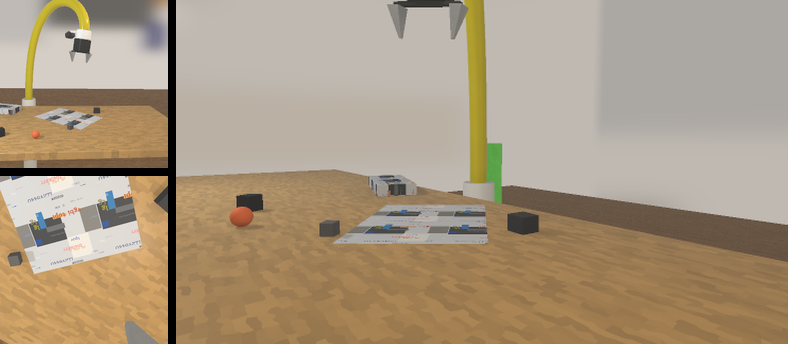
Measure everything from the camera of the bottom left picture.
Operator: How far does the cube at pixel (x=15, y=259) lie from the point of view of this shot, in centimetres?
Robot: The cube at pixel (x=15, y=259) sits 44 centimetres from the camera.
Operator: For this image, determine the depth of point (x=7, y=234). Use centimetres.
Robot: In this image, the depth of point (x=7, y=234) is roughly 44 centimetres.
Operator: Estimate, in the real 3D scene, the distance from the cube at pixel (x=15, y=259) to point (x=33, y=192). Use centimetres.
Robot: The actual distance between the cube at pixel (x=15, y=259) and point (x=33, y=192) is close to 12 centimetres.
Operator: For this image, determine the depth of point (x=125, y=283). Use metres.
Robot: The estimated depth of point (x=125, y=283) from the camera is 0.48 metres.
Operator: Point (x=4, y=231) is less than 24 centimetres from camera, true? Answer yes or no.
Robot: No
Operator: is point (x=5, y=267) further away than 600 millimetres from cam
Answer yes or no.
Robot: No
